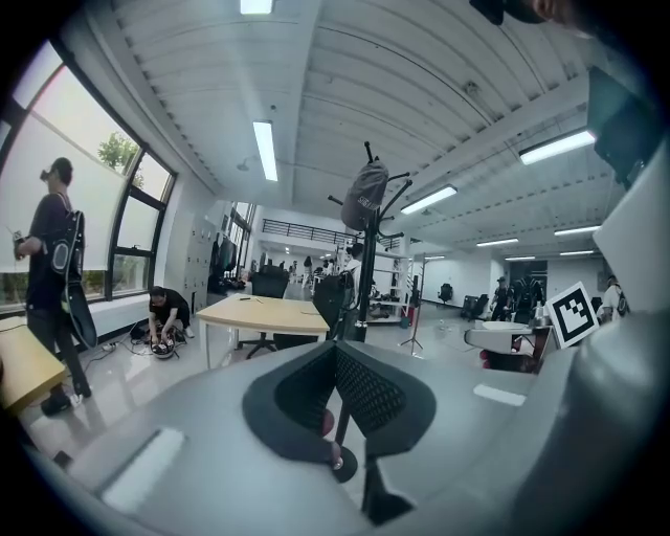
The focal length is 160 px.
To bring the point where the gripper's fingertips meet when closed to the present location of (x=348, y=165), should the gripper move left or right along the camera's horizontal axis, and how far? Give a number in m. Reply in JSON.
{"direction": "right", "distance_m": 0.229}

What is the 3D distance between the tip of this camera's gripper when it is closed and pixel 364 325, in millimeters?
538

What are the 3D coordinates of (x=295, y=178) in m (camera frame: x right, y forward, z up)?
(-0.695, 2.689, 1.667)

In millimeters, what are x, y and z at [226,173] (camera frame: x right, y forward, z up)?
(-2092, 2486, 1854)

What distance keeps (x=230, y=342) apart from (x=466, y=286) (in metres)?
6.36

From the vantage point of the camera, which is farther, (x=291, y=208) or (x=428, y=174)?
(x=291, y=208)

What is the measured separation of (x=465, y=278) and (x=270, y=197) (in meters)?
6.33

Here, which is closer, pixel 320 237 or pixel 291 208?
pixel 291 208

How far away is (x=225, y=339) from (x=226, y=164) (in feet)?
9.59

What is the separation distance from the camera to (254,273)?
6.549ft

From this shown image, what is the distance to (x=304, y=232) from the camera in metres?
4.82

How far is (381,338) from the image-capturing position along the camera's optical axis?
2725 millimetres

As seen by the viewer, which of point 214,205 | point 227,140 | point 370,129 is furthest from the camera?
point 214,205

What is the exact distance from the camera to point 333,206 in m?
3.73

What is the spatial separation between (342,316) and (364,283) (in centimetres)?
118.4

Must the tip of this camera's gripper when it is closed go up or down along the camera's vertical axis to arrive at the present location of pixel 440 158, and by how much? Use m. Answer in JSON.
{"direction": "up", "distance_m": 1.495}

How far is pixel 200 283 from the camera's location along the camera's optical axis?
8.116 feet

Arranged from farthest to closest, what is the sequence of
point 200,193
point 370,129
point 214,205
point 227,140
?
point 214,205 → point 200,193 → point 227,140 → point 370,129

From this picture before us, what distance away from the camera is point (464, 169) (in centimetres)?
157.1

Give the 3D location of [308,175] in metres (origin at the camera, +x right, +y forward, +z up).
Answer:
(-0.436, 2.557, 1.638)

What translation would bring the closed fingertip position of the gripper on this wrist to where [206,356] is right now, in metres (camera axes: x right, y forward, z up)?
(-0.946, 0.781, -0.615)

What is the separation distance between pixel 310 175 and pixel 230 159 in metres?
1.43

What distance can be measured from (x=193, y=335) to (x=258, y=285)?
48.15 inches

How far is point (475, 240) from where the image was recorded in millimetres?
3862

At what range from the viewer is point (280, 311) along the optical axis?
53.43 inches

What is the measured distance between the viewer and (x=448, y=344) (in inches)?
96.83
